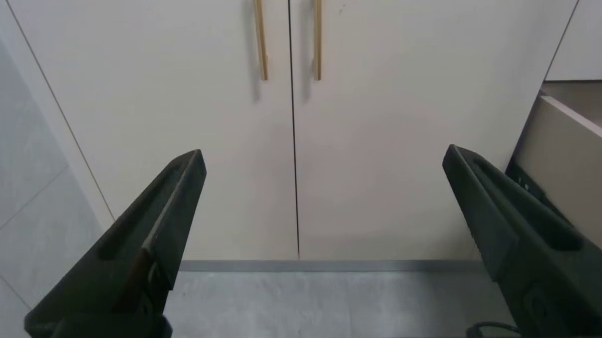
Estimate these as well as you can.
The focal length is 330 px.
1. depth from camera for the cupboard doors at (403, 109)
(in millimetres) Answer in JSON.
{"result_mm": 520}
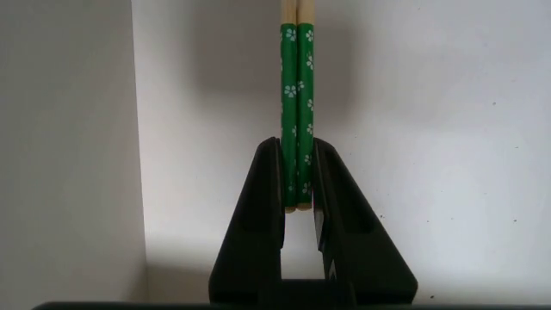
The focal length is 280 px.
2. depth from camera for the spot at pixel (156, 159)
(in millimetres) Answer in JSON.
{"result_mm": 191}
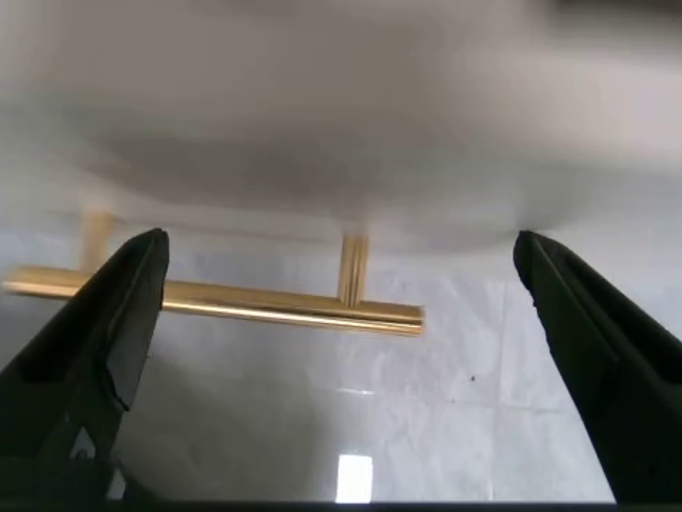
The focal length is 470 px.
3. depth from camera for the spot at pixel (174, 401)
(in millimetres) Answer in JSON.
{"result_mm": 570}
